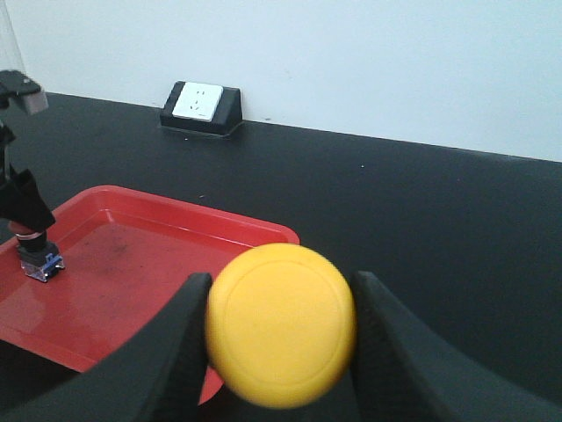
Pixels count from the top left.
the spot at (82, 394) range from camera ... 0.069 m.
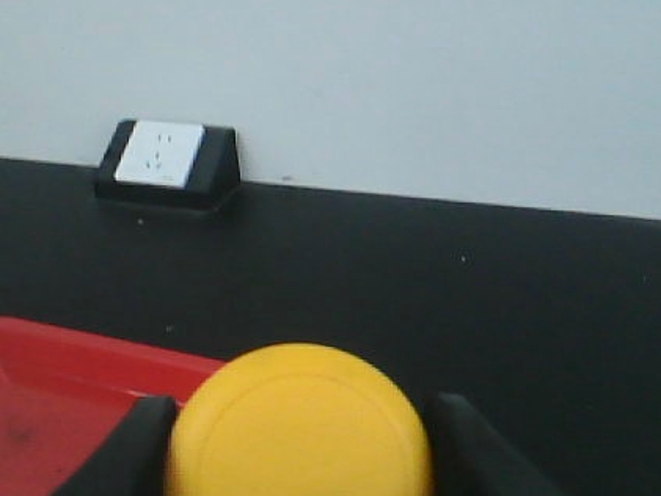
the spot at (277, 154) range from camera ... 0.902 m.
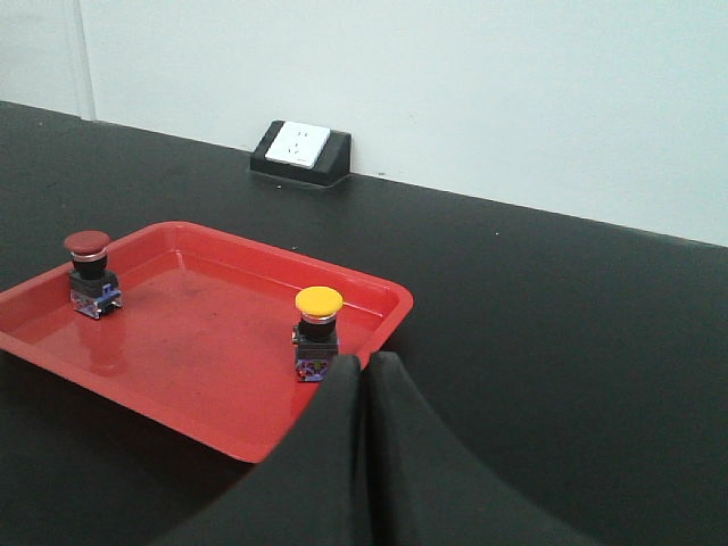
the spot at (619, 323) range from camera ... 0.600 m.
